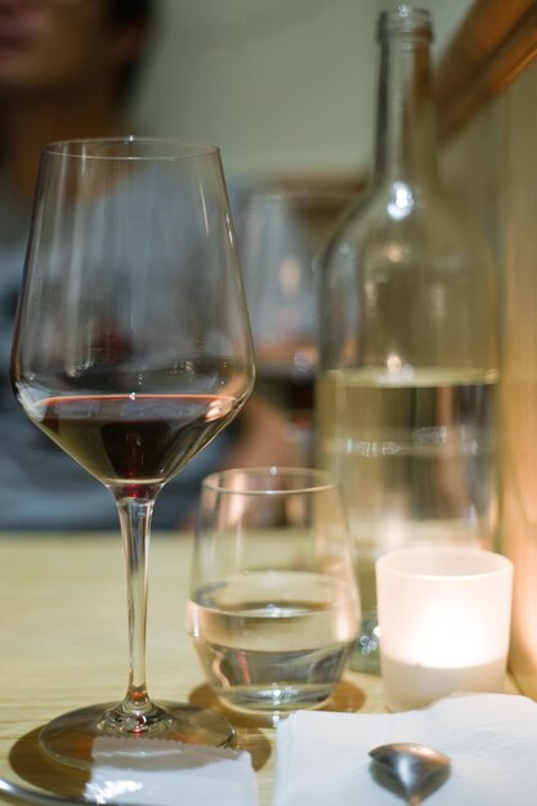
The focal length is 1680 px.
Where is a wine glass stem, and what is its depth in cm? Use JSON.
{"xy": [137, 592], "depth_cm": 63.7}
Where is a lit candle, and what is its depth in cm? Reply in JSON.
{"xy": [442, 622], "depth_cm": 65.6}
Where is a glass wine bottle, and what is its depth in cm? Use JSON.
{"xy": [410, 340], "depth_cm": 82.3}
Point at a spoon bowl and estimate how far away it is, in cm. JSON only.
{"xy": [412, 768], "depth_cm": 57.2}
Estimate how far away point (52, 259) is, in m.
0.613
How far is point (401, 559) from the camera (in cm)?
69.0
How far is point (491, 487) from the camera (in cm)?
74.4
